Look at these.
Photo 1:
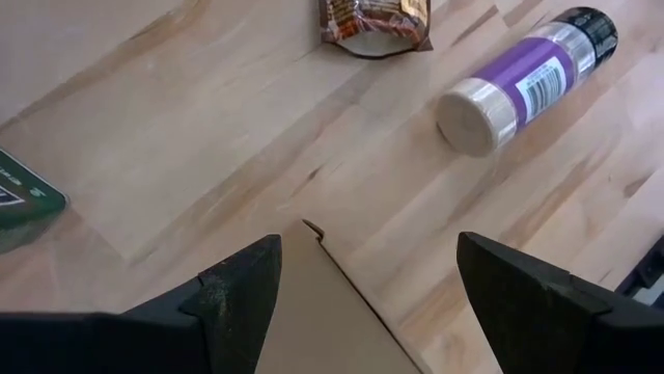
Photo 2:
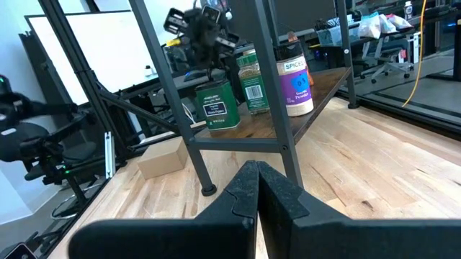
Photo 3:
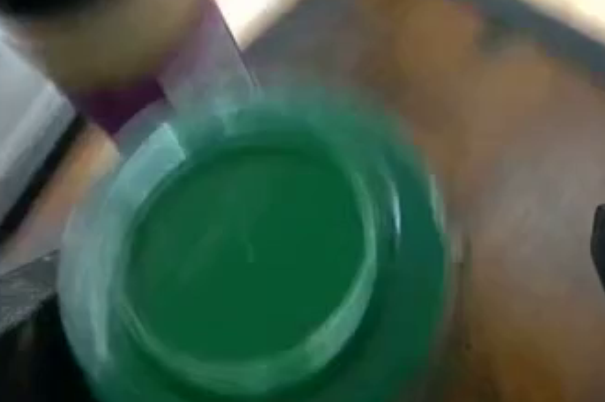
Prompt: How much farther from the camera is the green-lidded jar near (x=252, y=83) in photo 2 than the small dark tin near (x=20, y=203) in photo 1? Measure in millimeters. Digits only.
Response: 280

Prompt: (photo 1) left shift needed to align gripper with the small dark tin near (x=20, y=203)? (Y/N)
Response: Y.

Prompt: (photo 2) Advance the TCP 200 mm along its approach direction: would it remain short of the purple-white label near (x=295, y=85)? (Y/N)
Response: Y.

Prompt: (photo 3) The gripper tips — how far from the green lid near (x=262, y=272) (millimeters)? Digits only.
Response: 48

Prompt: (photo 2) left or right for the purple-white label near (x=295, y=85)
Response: right

